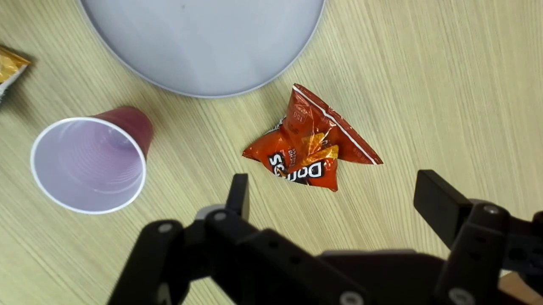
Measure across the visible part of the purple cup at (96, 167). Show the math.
True span ≈ 9.6 cm
Edge pixels: (85, 117), (106, 213)
Span in the image = √((106 − 85)² + (213 − 117)²) = 98 px
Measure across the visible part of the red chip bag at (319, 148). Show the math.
True span ≈ 9.3 cm
Edge pixels: (294, 181), (343, 117)
Span in the image = √((343 − 294)² + (181 − 117)²) = 81 px
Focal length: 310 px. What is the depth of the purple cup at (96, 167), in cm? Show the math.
Distance from the camera = focal length × true span ÷ span in the image = 310 × 9.6 ÷ 98 = 30.4 cm
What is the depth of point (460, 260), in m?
0.083
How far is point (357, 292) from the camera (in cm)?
7.1
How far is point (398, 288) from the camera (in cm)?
8.3
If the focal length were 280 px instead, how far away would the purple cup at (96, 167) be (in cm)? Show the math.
Distance from the camera = focal length × true span ÷ span in the image = 280 × 9.6 ÷ 98 = 27.4 cm
